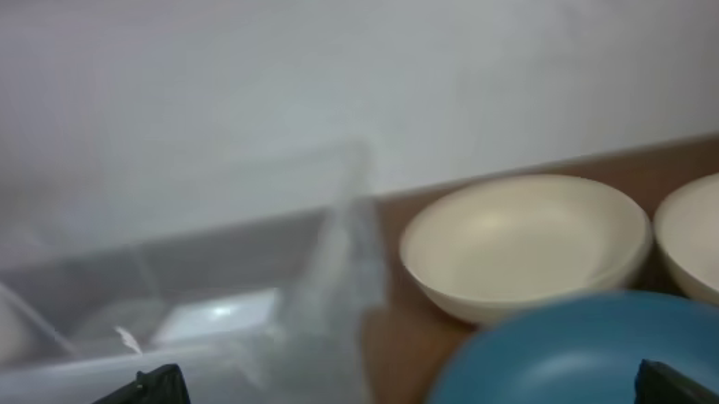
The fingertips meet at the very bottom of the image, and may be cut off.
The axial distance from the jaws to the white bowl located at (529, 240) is 13.0 inches.
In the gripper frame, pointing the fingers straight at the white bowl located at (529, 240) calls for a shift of 5.0 inches right and 5.0 inches down.
